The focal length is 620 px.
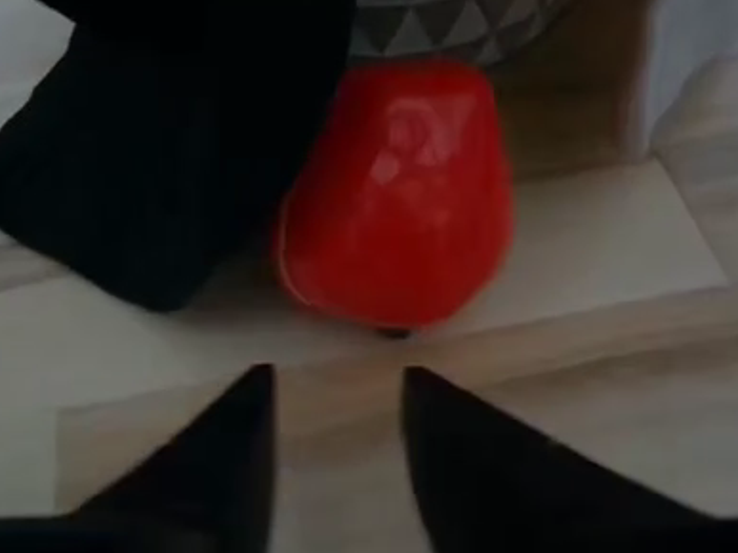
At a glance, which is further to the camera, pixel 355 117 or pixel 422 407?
pixel 355 117

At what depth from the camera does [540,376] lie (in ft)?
0.51

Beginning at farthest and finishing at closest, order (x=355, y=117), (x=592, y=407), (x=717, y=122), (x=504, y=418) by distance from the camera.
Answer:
(x=717, y=122), (x=592, y=407), (x=355, y=117), (x=504, y=418)

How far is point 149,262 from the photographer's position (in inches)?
6.57

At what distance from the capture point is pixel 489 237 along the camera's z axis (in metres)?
0.14

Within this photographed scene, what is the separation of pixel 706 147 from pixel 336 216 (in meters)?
0.12

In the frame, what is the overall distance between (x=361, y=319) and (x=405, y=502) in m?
0.04

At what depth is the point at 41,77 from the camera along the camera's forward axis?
215 mm

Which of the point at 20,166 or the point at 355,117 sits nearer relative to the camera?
the point at 355,117

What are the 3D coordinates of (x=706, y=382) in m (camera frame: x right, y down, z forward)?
(0.077, 0.025, 0.153)

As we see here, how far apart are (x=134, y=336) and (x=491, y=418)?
0.11 metres

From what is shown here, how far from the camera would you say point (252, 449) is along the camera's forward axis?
0.243 feet

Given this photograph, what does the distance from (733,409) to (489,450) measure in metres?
0.10

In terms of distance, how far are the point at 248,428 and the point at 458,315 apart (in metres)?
0.10

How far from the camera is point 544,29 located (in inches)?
8.10

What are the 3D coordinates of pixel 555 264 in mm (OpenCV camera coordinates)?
(48, -3, 169)

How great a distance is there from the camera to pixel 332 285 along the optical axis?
137mm

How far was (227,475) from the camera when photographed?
0.06 meters

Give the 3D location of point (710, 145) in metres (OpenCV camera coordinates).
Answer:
(0.093, -0.036, 0.185)

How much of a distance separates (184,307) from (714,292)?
0.14 meters

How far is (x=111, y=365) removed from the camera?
15.9 cm

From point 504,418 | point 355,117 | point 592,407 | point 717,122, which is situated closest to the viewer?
point 504,418
